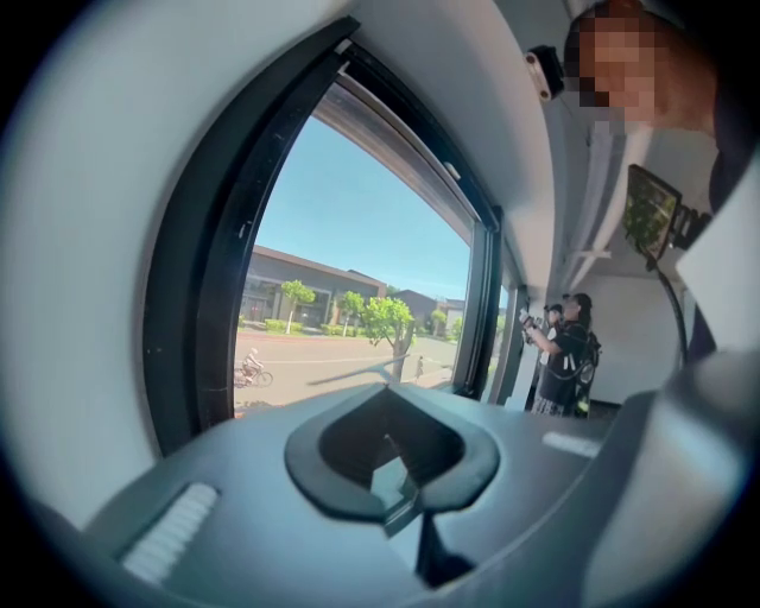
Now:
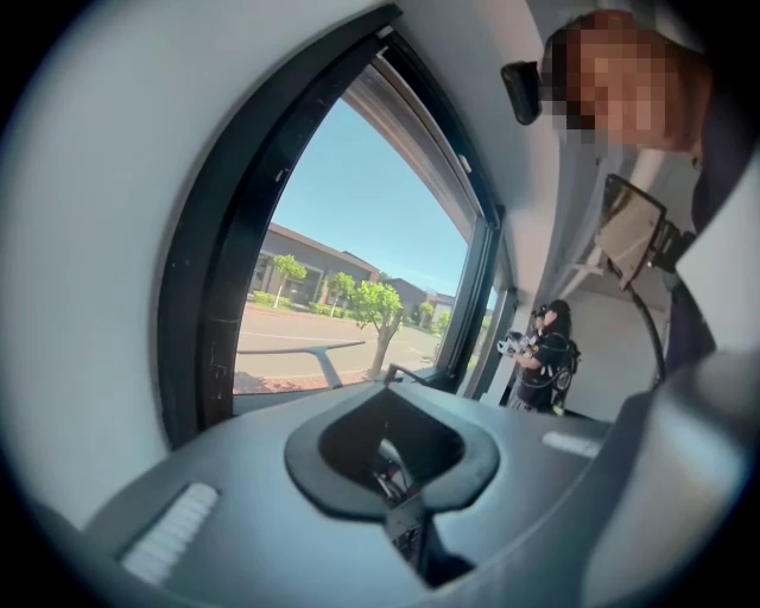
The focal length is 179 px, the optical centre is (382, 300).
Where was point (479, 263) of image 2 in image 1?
[484, 267]
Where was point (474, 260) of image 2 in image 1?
[479, 265]
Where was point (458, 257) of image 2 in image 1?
[462, 260]
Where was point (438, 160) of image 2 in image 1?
[427, 169]
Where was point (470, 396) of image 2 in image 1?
[495, 400]
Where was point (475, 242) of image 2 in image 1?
[477, 246]
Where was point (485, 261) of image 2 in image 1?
[490, 264]
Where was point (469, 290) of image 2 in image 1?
[478, 293]
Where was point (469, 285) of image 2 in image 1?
[477, 288]
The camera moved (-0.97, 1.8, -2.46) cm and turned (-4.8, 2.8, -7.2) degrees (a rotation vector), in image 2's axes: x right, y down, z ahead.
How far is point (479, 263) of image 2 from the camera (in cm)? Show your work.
Same point in image 1: (484, 267)
Lens distortion: too large to triangulate
Depth ~ 71.5 cm
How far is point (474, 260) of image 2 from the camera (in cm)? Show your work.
Same point in image 1: (479, 265)
Lens distortion: small
Corrected for the turn = (479, 265) rotated by (4.8, -2.8, 7.2) degrees = (474, 262)
Shift in y = 262 - 260 = 2 px, too small to triangulate
Depth ~ 72.3 cm
